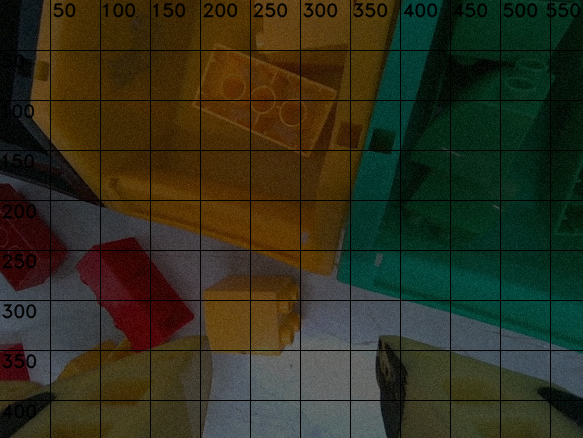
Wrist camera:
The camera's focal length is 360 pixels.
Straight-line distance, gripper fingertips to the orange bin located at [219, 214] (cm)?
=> 7.9
